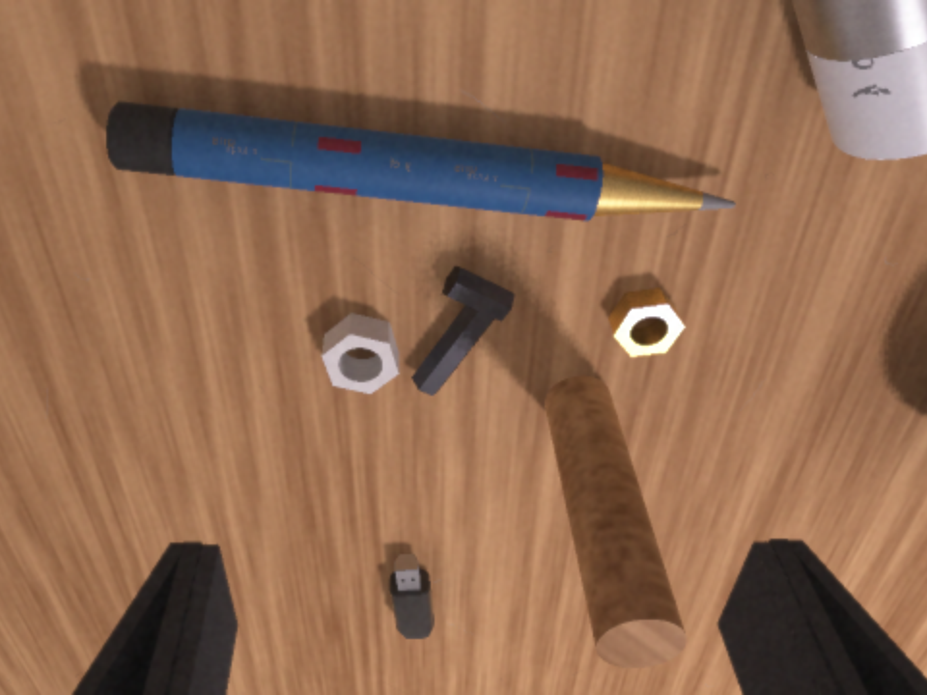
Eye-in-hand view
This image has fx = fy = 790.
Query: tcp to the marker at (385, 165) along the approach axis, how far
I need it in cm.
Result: About 11 centimeters.
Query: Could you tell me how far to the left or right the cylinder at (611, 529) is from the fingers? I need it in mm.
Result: Something like 42 millimeters right.
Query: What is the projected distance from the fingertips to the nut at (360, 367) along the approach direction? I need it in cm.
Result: Approximately 12 centimeters.
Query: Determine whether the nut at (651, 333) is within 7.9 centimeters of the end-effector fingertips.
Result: No.
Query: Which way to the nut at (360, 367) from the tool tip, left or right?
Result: Left, no doubt.
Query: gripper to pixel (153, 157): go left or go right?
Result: Left, as far as I can tell.
